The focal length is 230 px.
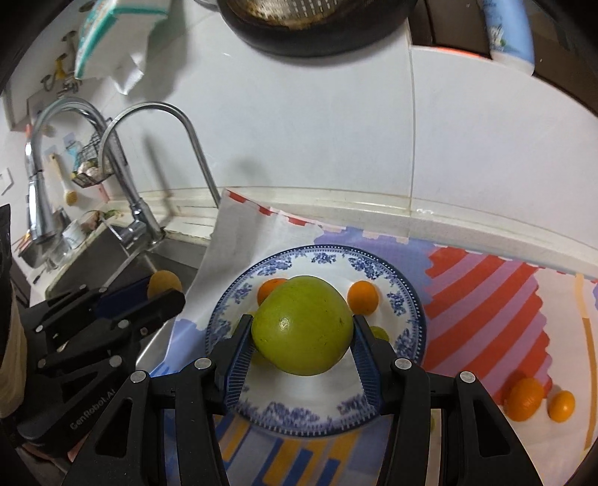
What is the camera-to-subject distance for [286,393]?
0.173 metres

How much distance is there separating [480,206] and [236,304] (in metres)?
0.319

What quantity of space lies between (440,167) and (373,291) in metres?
0.163

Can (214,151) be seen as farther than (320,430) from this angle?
Yes

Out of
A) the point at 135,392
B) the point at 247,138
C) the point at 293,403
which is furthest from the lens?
the point at 247,138

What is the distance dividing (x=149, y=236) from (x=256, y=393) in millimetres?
431

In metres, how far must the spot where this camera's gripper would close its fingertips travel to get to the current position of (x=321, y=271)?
0.145

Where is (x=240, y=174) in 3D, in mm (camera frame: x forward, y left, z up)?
(348, 100, 135)

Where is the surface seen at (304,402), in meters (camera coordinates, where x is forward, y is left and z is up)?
(0.164, -0.001, -0.120)

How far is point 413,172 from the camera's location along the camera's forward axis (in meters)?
0.237

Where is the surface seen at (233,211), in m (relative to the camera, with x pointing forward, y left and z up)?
(0.279, 0.088, 0.059)

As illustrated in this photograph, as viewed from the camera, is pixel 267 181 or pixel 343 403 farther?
pixel 267 181

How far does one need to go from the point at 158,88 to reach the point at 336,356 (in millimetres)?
479

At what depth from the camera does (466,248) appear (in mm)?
248

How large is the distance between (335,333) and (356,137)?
0.229 meters

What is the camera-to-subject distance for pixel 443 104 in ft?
0.541

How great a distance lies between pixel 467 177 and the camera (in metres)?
0.205

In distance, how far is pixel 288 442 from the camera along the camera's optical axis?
0.143 meters

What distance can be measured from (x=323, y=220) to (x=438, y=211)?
0.532 feet

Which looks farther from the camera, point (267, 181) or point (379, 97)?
point (267, 181)

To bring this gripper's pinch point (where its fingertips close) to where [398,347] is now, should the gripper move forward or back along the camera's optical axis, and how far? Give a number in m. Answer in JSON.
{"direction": "forward", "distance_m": 0.053}

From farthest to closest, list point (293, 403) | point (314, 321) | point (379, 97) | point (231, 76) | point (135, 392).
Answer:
point (231, 76)
point (379, 97)
point (293, 403)
point (314, 321)
point (135, 392)

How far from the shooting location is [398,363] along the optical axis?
0.073 metres

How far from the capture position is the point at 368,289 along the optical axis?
213mm

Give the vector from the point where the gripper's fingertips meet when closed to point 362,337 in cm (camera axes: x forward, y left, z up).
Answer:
(-3.4, -2.5, 0.1)

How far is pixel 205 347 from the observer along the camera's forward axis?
0.682 feet

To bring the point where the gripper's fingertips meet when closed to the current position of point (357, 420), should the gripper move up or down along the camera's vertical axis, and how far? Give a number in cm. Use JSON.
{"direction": "down", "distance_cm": 8.8}
